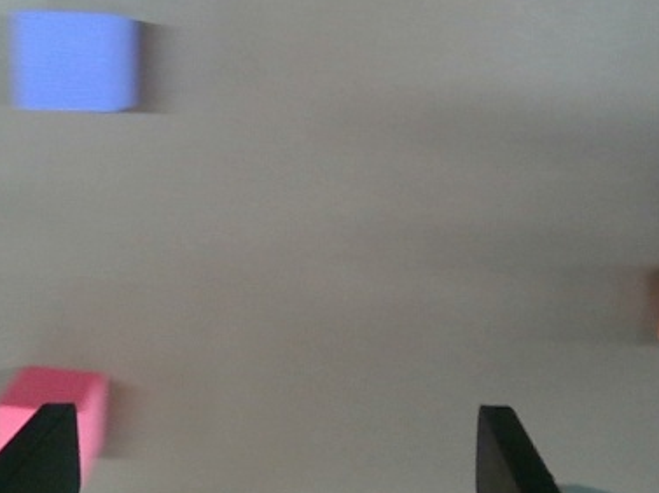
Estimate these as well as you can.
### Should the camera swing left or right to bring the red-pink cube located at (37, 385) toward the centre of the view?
Left.

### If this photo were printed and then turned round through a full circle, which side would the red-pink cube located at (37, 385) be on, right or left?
Left.

